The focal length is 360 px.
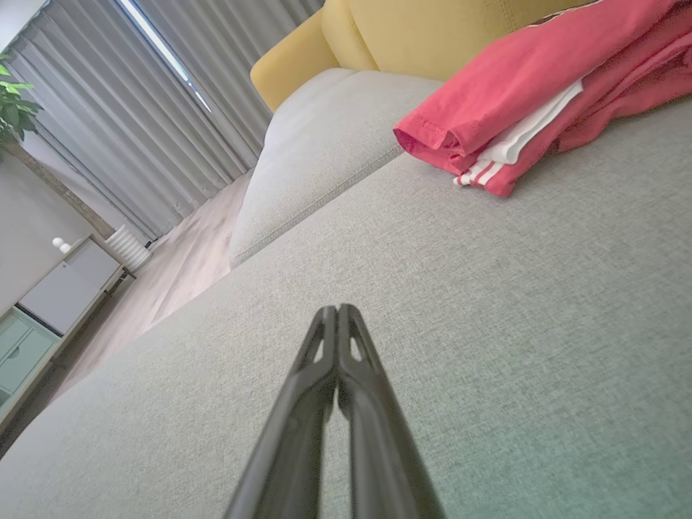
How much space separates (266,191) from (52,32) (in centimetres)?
369.1

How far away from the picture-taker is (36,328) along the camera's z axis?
1.977m

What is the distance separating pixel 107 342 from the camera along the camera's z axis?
205.6cm

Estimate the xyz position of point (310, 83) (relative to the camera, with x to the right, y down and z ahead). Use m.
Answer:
(-0.223, -1.089, 2.276)

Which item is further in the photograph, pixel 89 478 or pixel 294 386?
pixel 89 478

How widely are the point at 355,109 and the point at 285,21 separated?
2953mm

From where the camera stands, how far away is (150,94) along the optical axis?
330.5 centimetres

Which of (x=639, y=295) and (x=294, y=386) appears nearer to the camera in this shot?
(x=294, y=386)

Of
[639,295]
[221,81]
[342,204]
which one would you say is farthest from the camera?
[221,81]

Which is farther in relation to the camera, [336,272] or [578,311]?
[336,272]

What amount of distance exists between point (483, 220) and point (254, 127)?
12.023 feet

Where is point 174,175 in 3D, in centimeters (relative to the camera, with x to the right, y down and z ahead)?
(-176.5, -86.4, 366.2)

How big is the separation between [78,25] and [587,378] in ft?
13.873

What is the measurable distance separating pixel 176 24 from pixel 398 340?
3.835 meters

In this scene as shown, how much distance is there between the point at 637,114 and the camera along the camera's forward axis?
23.8 centimetres

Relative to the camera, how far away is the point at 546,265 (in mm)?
187

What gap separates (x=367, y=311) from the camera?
0.756 feet

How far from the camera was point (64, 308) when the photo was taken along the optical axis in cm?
221.5

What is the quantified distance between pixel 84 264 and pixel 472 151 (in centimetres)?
309.2

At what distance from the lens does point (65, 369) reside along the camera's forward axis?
213.4cm

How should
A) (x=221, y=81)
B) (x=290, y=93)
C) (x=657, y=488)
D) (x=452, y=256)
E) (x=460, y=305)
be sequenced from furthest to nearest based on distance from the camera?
(x=221, y=81) → (x=290, y=93) → (x=452, y=256) → (x=460, y=305) → (x=657, y=488)

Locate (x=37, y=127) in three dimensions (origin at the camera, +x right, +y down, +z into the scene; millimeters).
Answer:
(-2930, -1266, 3283)

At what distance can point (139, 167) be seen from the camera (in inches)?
141.37
